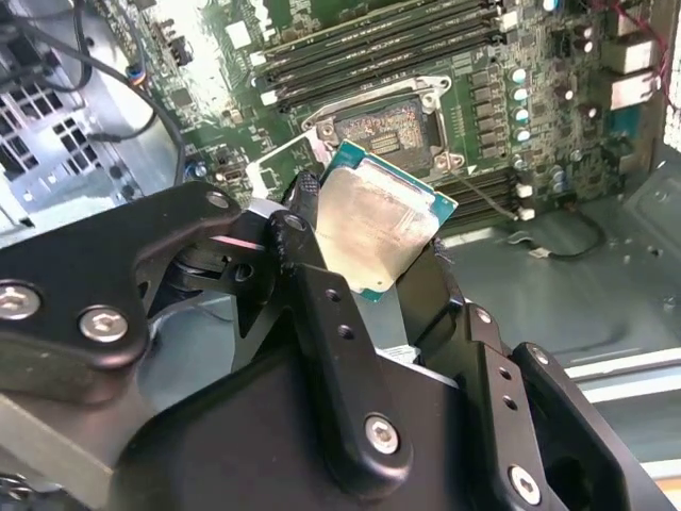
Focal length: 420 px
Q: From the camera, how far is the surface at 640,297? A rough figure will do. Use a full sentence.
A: From the lens, the surface at 640,297 is about 24cm away.
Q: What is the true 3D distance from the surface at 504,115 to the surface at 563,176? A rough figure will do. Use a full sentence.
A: The surface at 504,115 and the surface at 563,176 are 6cm apart.
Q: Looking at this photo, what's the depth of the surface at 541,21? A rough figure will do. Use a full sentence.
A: The z-distance from the camera to the surface at 541,21 is 25cm.
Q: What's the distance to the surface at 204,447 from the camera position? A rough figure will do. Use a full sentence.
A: By my estimate, the surface at 204,447 is 5cm from the camera.
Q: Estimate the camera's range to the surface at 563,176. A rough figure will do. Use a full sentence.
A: By my estimate, the surface at 563,176 is 30cm from the camera.
